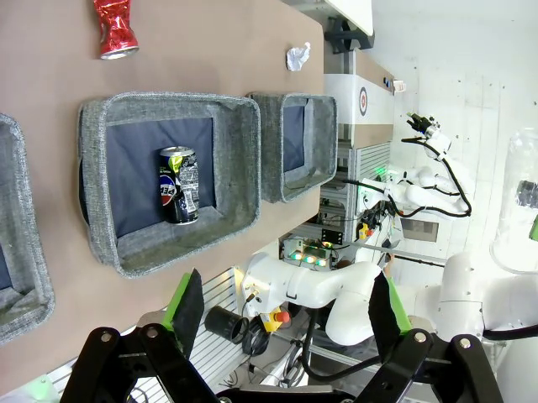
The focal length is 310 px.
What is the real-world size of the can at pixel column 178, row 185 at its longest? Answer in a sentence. I'd say 4.5 in.
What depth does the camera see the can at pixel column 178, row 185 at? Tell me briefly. Roughly 17.0 in.
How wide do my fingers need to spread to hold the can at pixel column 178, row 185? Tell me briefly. Roughly 2.3 in.
